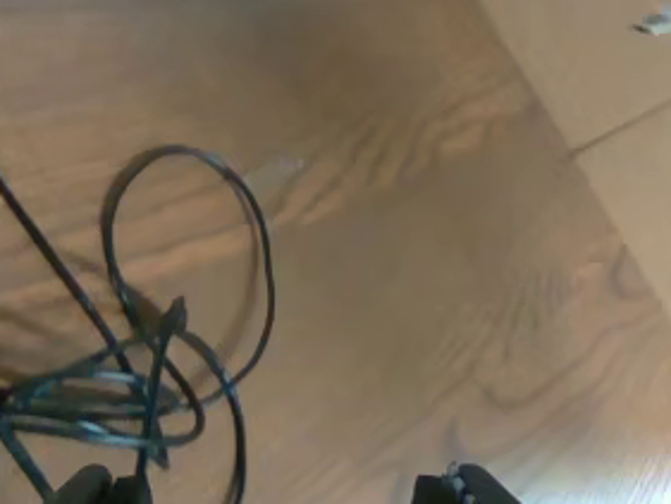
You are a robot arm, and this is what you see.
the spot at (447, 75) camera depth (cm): 81
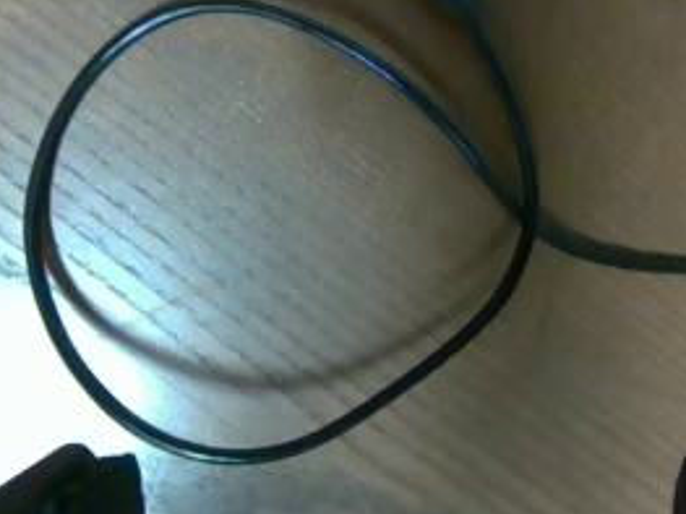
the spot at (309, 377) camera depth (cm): 27
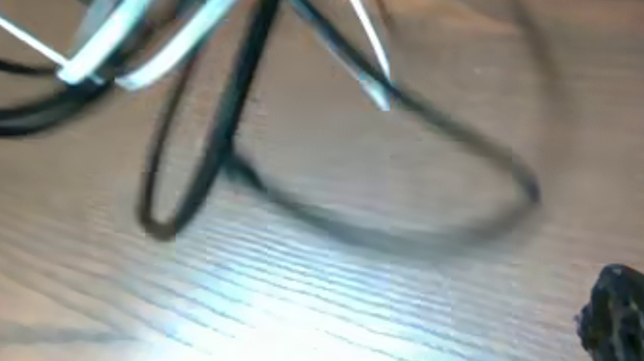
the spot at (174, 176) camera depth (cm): 31
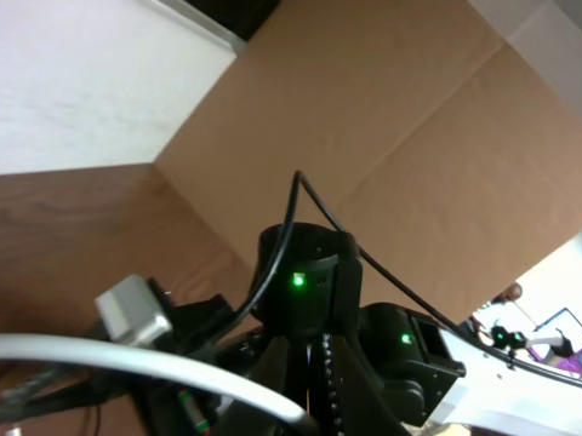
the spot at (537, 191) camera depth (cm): 81
